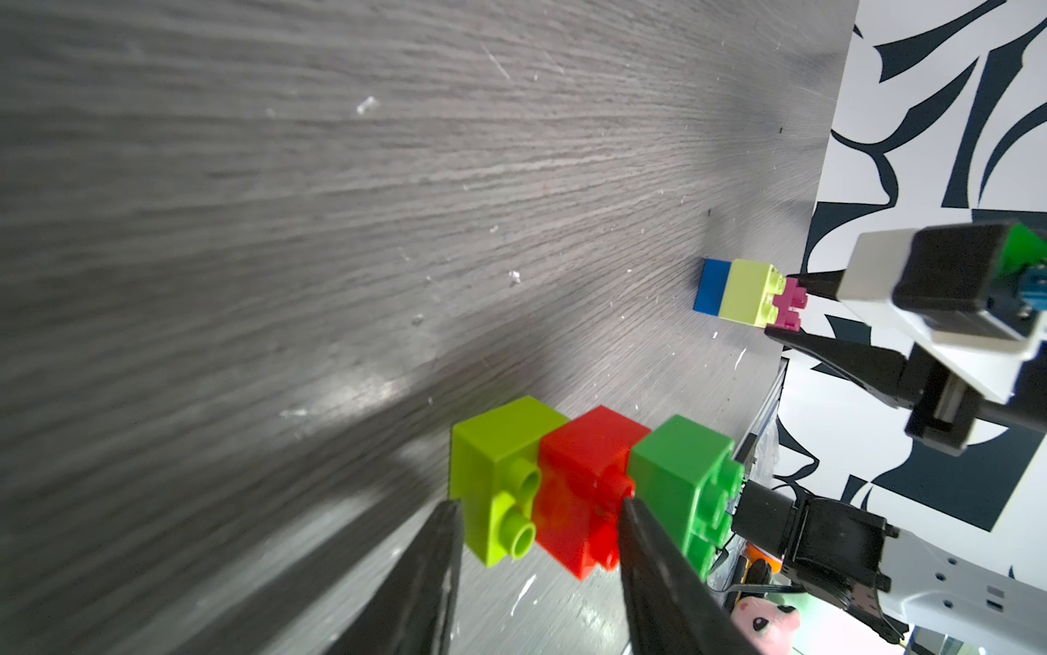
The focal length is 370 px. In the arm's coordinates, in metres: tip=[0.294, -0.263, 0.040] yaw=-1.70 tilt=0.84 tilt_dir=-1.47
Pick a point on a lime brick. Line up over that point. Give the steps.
Lime brick: at (498, 453)
Going straight down, the gripper lands at: (533, 521)
Offset right in the picture ≈ -0.006 m
Offset up in the picture ≈ 0.019 m
Picture right, in the arm's axes = (cos(yaw), sin(yaw)) = (cos(-1.70), sin(-1.70)) = (-0.129, -0.992)
Picture up, in the arm's axes = (-sin(yaw), cos(yaw)) = (0.992, -0.129)
Move = offset right * picture right + offset up * picture up = -0.006 * (-0.129, -0.992) + 0.019 * (0.992, -0.129) = (0.020, 0.004) m
Goal = tip + move = (0.294, -0.263) + (0.020, 0.004) = (0.314, -0.259) m
Length of the move = sqrt(0.020^2 + 0.004^2) = 0.02040 m
Lined up before the move (within 0.02 m)? 0.02040 >= 0.02, so no
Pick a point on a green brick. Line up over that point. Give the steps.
Green brick: at (679, 459)
Going straight down, the gripper lands at: (533, 521)
Offset right in the picture ≈ 0.029 m
Offset up in the picture ≈ 0.014 m
Picture right, in the arm's axes = (cos(yaw), sin(yaw)) = (cos(-1.70), sin(-1.70)) = (-0.129, -0.992)
Picture up, in the arm's axes = (-sin(yaw), cos(yaw)) = (0.992, -0.129)
Move = offset right * picture right + offset up * picture up = 0.029 * (-0.129, -0.992) + 0.014 * (0.992, -0.129) = (0.010, -0.031) m
Goal = tip + move = (0.294, -0.263) + (0.010, -0.031) = (0.304, -0.294) m
Length of the move = sqrt(0.010^2 + (-0.031)^2) = 0.033 m
Lined up before the move (within 0.02 m)? 0.033 >= 0.02, so no
